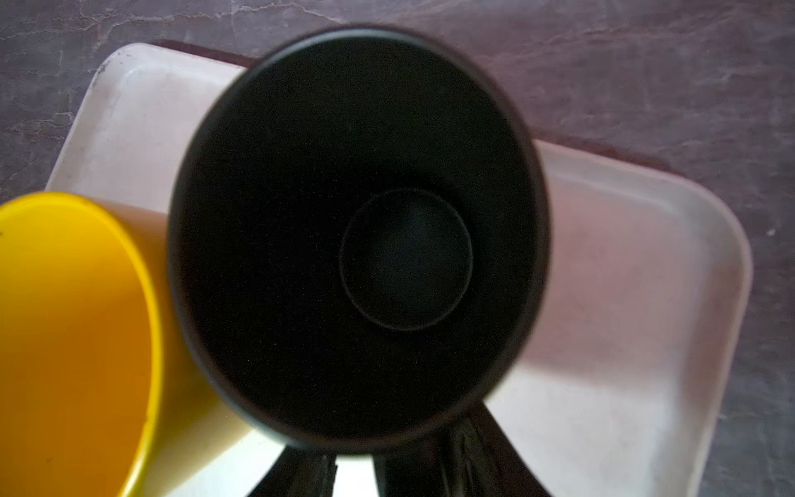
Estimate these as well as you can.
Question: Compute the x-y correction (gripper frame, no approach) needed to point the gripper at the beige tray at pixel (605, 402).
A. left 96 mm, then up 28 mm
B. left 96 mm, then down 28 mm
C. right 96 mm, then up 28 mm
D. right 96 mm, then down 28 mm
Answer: D

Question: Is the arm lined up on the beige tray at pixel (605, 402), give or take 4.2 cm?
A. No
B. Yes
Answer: A

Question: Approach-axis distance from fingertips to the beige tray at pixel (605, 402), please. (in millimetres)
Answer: 18 mm

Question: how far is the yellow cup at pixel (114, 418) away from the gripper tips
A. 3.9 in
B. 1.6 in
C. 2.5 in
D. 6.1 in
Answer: A

